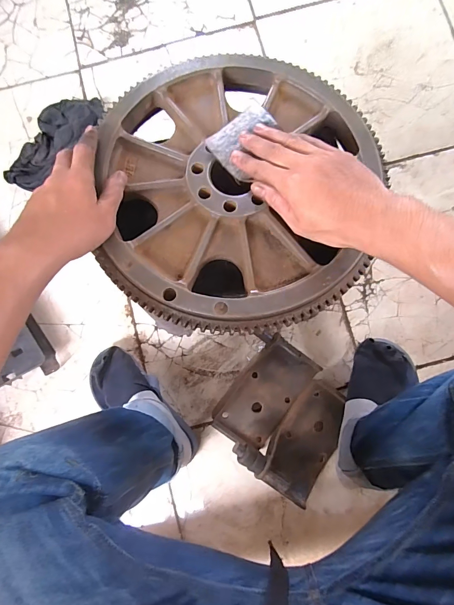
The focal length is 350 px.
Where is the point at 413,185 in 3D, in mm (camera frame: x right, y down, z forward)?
(375, -236, 695)

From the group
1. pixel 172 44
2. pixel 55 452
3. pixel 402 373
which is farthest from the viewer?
pixel 172 44

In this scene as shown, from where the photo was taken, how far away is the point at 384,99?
2.350ft

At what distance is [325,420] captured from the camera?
0.631 metres

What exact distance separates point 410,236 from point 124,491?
351 millimetres

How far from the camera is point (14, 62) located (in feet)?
2.530

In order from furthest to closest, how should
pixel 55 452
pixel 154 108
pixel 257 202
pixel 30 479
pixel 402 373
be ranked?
1. pixel 402 373
2. pixel 154 108
3. pixel 257 202
4. pixel 55 452
5. pixel 30 479

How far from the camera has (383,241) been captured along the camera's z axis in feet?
0.908

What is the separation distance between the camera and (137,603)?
9.88 inches

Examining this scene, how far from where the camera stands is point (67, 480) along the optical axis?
28.0 cm

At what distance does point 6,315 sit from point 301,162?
26.4cm

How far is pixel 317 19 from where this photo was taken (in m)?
0.745

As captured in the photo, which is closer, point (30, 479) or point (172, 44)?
point (30, 479)

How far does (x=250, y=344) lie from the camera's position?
0.669 meters

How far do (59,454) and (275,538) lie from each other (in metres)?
0.489

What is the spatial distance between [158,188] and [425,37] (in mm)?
748

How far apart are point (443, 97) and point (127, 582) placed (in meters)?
0.932

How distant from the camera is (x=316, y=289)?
32.3 centimetres

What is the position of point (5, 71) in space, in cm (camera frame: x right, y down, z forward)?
(-49.5, -51.6, 77.3)

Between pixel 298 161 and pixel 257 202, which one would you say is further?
pixel 257 202

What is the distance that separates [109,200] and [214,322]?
150mm

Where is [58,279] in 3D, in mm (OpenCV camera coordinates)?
(-338, -45, 695)
